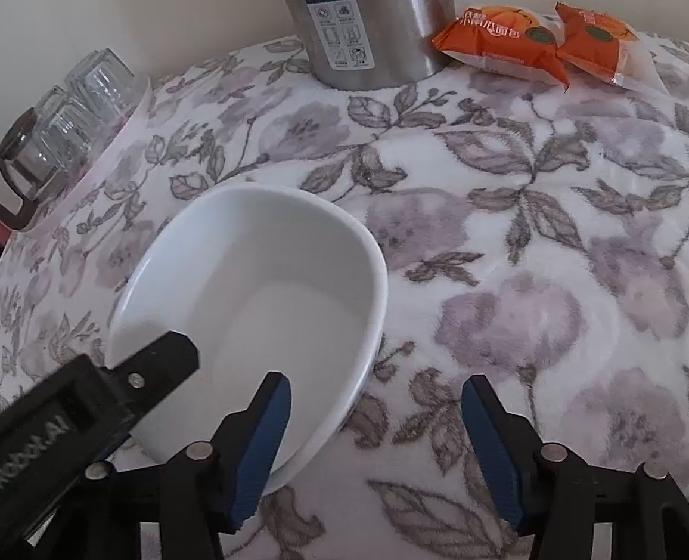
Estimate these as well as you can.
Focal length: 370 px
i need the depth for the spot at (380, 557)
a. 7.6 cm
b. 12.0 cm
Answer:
b.
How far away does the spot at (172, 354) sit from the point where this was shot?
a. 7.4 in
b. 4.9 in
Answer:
b.
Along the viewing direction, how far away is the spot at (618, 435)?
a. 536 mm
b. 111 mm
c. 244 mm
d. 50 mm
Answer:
b.
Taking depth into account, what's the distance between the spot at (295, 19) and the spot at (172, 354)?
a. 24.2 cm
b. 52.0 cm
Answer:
a.
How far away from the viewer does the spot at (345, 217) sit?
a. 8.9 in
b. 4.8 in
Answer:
b.
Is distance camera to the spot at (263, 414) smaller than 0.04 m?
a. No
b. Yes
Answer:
a.
